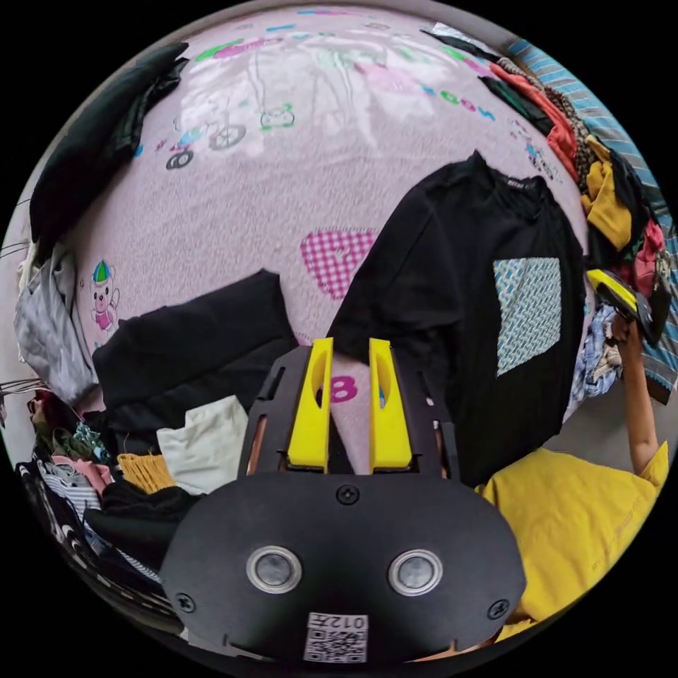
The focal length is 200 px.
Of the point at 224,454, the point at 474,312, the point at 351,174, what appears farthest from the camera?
the point at 474,312

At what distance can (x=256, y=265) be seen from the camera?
22.6 centimetres

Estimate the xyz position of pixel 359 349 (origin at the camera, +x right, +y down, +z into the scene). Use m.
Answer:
(0.026, 0.006, 0.277)

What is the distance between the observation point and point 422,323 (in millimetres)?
267

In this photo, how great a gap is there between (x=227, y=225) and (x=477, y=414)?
0.554 m

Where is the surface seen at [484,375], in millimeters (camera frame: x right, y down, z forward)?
(278, 58, 321)

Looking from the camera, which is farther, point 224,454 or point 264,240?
point 264,240

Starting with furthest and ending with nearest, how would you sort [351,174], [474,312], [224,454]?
[474,312]
[351,174]
[224,454]

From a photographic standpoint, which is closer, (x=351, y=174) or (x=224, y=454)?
(x=224, y=454)

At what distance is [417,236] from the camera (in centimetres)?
23.5

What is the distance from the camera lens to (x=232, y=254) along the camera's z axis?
0.217m

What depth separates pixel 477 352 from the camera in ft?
0.996

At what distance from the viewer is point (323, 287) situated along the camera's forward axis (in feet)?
0.808

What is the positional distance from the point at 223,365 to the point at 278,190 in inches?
9.16

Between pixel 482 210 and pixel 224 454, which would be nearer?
pixel 224 454

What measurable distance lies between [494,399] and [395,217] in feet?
1.330

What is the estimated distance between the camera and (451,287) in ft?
0.869

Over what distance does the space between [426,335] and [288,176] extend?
0.296 m

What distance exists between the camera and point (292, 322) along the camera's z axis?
10.01 inches

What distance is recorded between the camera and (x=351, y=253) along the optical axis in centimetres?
23.8

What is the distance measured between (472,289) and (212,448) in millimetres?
400

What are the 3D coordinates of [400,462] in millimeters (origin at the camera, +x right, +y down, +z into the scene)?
(21, 42, 61)

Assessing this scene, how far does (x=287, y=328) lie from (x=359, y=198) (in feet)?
0.639
